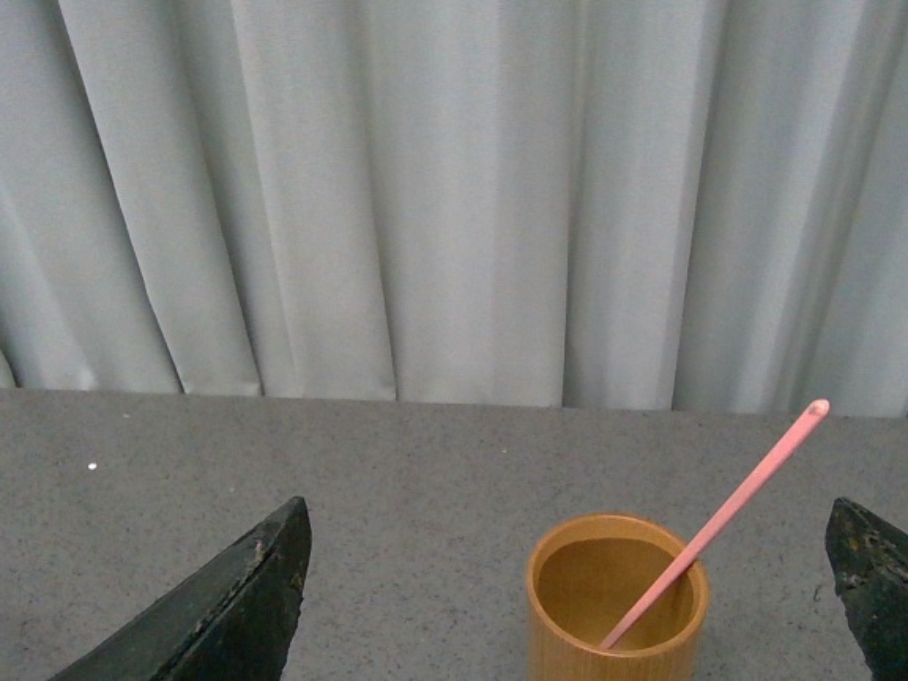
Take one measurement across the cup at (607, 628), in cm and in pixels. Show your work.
Real span ≈ 7.4 cm
Edge pixels: (530, 628), (700, 628)
Apparent span = 700 - 530 = 170 px
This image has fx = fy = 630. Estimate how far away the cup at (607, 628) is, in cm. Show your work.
Depth = focal length · real span / apparent span = 630 · 7.4 / 170 = 27.4 cm
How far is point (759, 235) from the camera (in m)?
0.576
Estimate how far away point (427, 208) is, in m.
0.553
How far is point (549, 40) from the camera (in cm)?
47.2
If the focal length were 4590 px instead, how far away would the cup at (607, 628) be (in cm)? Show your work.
Depth = focal length · real span / apparent span = 4590 · 7.4 / 170 = 199.8 cm
